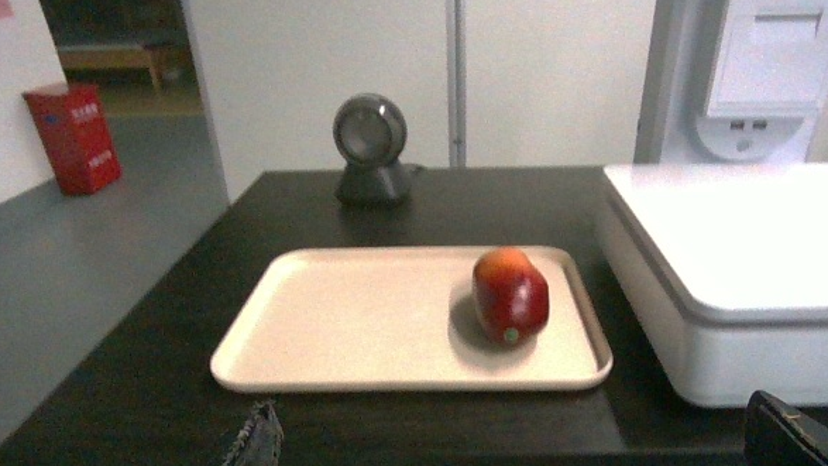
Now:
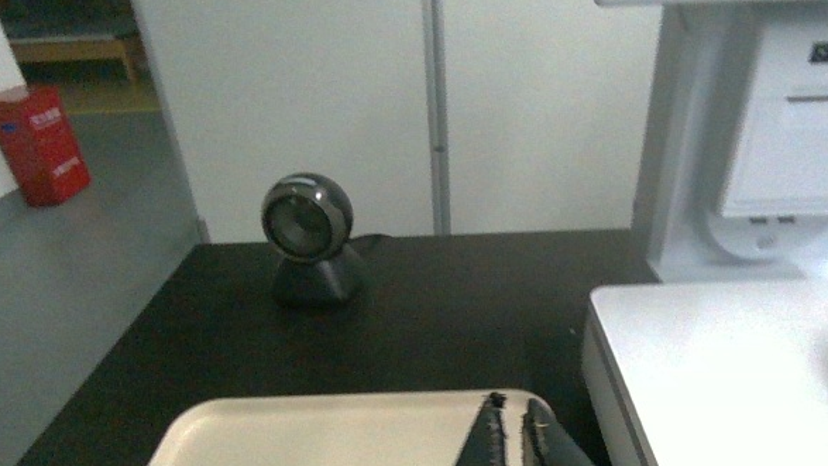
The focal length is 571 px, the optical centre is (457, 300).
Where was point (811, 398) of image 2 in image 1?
[768, 215]
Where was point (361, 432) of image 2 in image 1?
[420, 274]
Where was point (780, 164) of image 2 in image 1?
[752, 71]
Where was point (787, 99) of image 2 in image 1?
[755, 18]
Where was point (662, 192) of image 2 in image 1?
[660, 105]
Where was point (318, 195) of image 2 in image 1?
[381, 110]
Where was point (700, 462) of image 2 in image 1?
[684, 238]
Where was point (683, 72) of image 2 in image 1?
[676, 3]
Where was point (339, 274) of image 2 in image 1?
[393, 180]
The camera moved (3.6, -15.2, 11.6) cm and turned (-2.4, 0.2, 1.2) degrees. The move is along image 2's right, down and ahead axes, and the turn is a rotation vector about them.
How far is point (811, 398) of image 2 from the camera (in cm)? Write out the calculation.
Match in image 1: (768, 215)
Lens distortion: small
With the camera's turn undone = (768, 215) rotated by (2.4, -0.2, -1.2) degrees = (766, 184)
Parallax in y = 184 - 398 = -214 px
Pixels from centre = 184 - 300 = -116 px
Depth = (focal length × move down - pixels from centre × move ahead) / parallax = (571 × (-15.2) - (-116) × 11.6) / (-214) = (-8679.2 - (-1345.6)) / (-214) = -7333.6 / (-214) = 34.3 cm
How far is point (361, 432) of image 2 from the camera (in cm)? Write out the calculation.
Match in image 1: (420, 274)
Lens distortion: small
With the camera's turn undone = (420, 274) rotated by (2.4, -0.2, -1.2) degrees = (417, 251)
Parallax in y = 251 - 432 = -181 px
Pixels from centre = 251 - 300 = -49 px
Depth = (focal length × move down - pixels from centre × move ahead) / parallax = (571 × (-15.2) - (-49) × 11.6) / (-181) = (-8679.2 - (-568.4)) / (-181) = -8110.8 / (-181) = 44.8 cm
